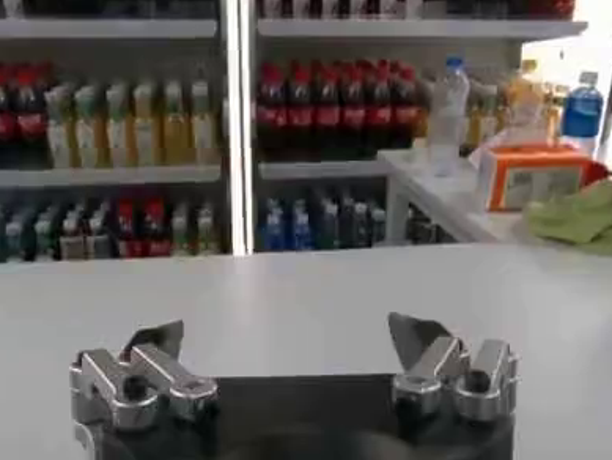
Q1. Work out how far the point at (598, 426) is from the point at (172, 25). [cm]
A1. Approx. 117.8 centimetres

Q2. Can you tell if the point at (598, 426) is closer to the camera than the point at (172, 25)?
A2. Yes

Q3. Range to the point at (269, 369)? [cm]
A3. Approx. 42.8 centimetres

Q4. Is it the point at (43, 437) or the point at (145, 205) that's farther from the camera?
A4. The point at (145, 205)

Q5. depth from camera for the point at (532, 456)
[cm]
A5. Approx. 35.0 centimetres

